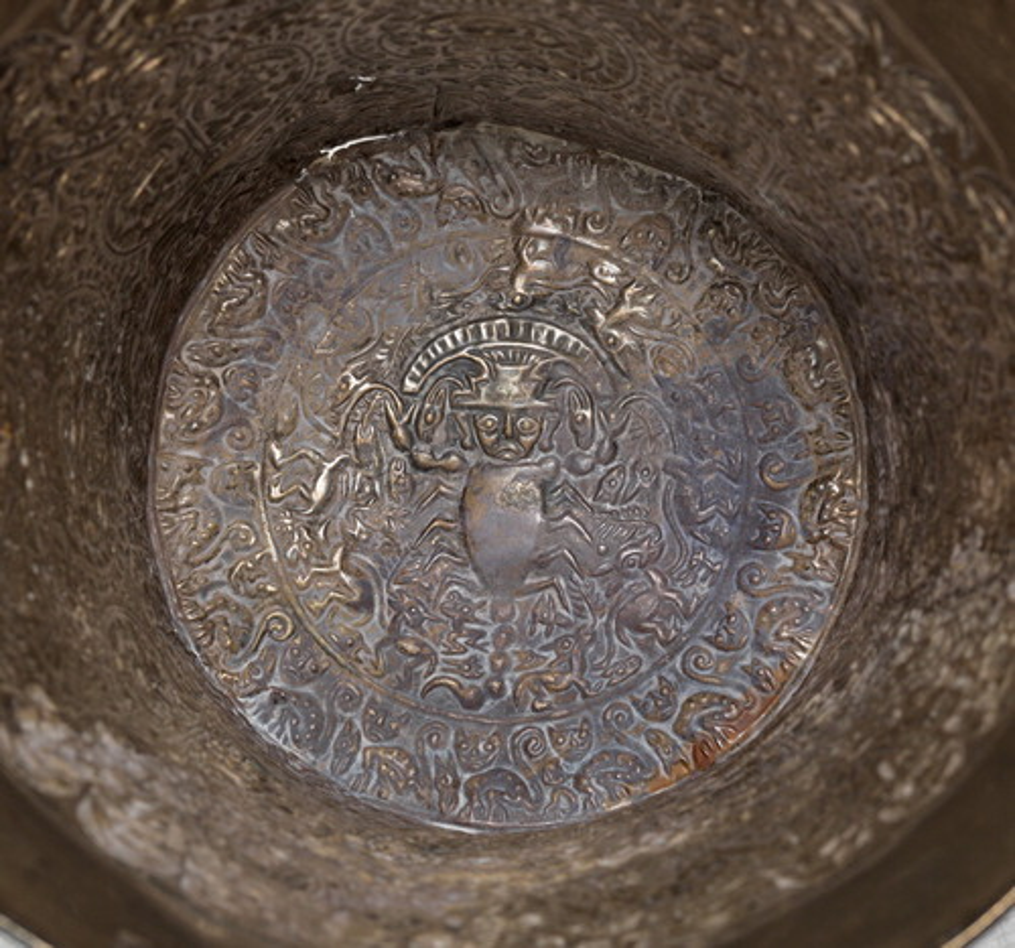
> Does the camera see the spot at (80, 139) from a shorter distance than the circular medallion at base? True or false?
true
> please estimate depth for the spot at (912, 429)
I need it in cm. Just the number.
24.9
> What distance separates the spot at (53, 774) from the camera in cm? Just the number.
22.0
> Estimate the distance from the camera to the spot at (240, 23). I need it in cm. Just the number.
23.6
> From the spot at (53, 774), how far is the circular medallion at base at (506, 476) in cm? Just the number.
7.9
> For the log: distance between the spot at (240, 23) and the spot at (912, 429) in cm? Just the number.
9.5
